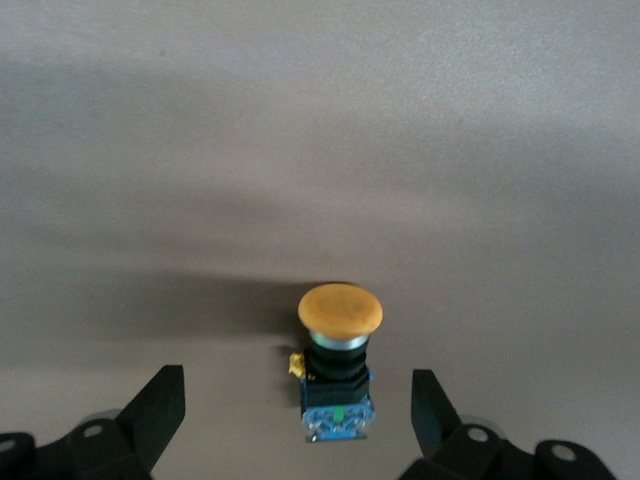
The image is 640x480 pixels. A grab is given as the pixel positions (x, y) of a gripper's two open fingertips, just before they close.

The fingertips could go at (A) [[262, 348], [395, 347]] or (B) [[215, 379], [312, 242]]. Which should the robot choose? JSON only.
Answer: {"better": "A", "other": "slips"}

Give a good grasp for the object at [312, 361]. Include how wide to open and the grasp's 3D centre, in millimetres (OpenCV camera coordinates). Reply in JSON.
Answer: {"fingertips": [[269, 349], [389, 346]], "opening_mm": 61, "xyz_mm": [4, 52, 195]}

